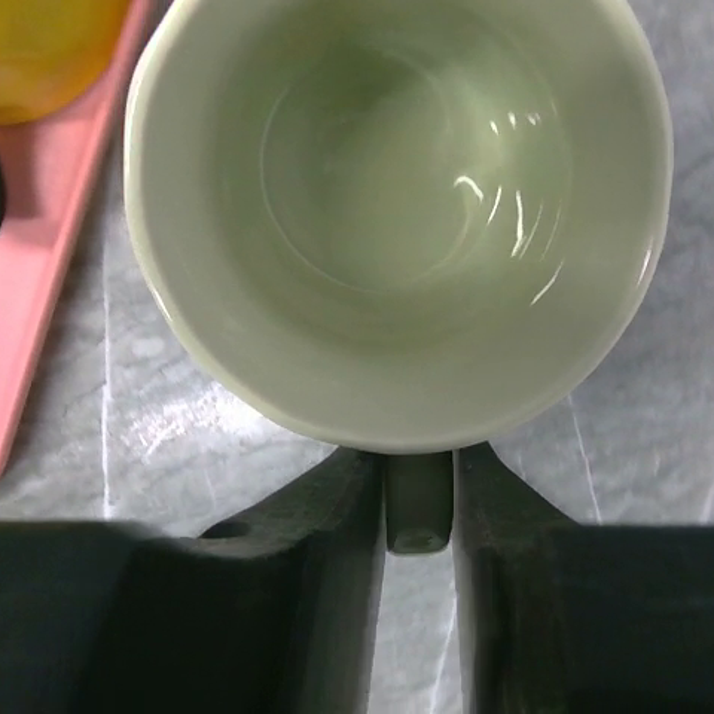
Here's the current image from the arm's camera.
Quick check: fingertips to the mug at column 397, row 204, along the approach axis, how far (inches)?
Approximately 2.0 in.
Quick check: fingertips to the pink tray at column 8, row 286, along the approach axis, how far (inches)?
Approximately 1.7 in.
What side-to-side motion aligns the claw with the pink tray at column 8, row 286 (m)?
Left 0.124 m.
